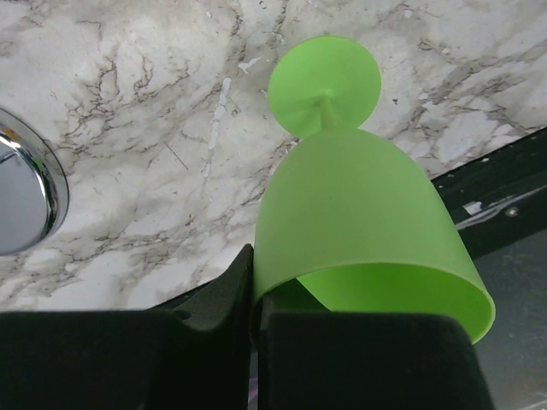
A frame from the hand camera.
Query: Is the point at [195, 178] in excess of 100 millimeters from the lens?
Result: Yes.
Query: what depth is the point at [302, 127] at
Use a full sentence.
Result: The point at [302, 127] has a depth from the camera of 238 millimeters.
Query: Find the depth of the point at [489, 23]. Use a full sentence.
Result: The distance between the lens and the point at [489, 23] is 266 millimeters.
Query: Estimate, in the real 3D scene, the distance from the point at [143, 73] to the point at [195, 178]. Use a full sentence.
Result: The real-world distance between the point at [143, 73] and the point at [195, 178] is approximately 96 millimeters.
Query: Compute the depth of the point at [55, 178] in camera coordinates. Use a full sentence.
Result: The distance between the lens and the point at [55, 178] is 294 millimeters.
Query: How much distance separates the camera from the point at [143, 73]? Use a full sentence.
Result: Measured from the camera, the point at [143, 73] is 261 millimeters away.
